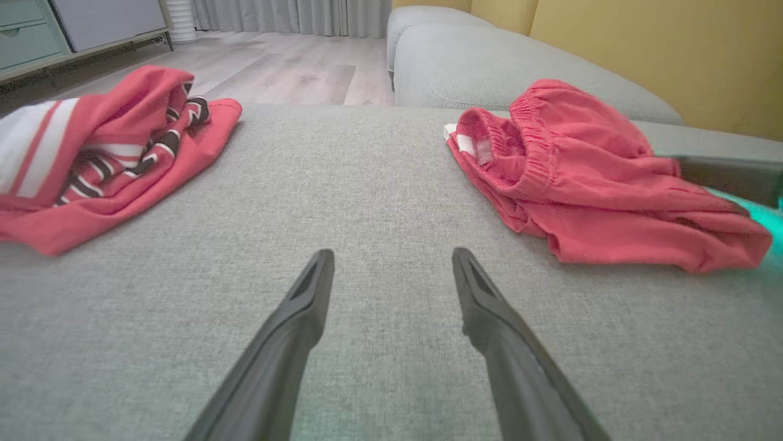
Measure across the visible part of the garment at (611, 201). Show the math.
Actual span ≈ 17.6 cm
Edges: (471, 108), (714, 269)
Apparent span = √((714 − 471)² + (269 − 108)²) = 291 px
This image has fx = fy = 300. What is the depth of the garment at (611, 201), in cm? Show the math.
Distance = focal length × actual span / apparent span = 300 × 17.6 / 291 = 18.1 cm
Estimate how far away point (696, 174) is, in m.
0.181
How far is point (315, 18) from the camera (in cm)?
301.7
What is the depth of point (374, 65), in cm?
216.3
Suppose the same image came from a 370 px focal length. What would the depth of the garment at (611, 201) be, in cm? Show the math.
Distance = focal length × actual span / apparent span = 370 × 17.6 / 291 = 22.4 cm
